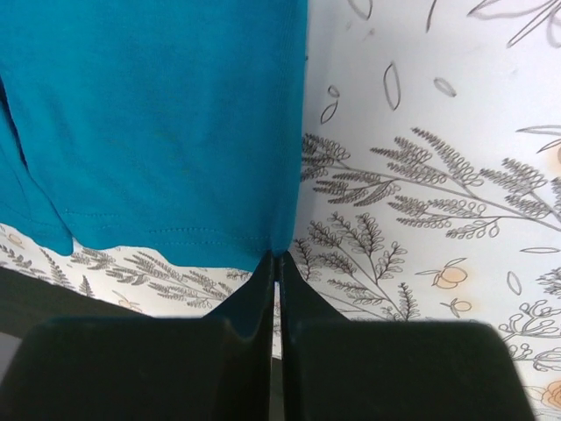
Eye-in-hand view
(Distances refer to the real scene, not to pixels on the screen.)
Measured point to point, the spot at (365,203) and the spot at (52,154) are 12.6 cm apart.
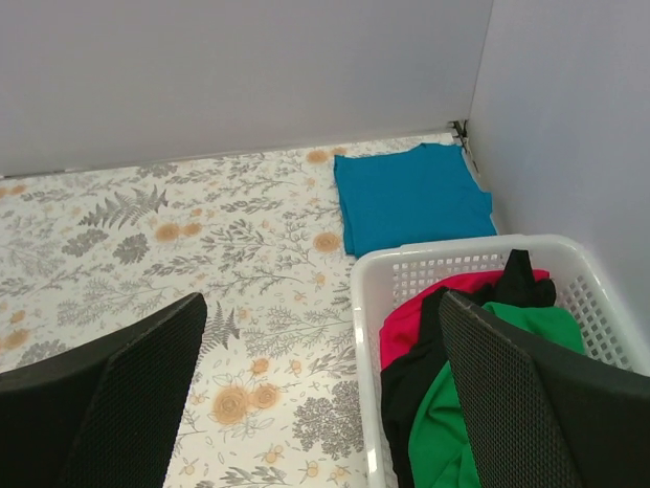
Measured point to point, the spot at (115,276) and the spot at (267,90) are 39.3 cm apart.
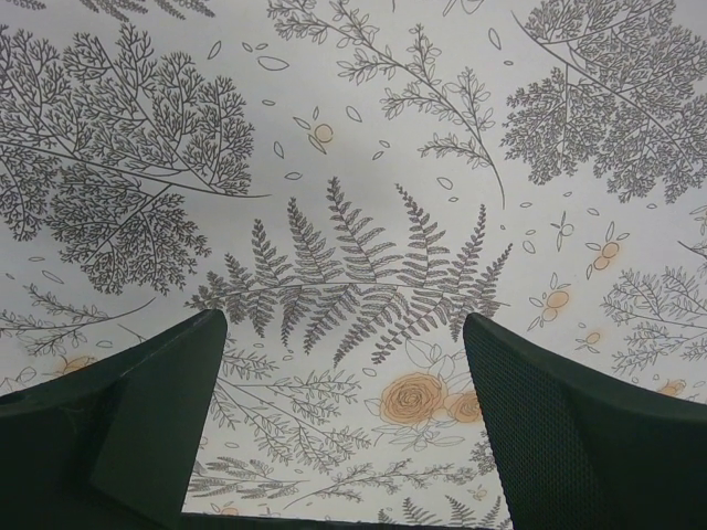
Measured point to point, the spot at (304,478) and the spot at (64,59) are 24.7 cm apart.
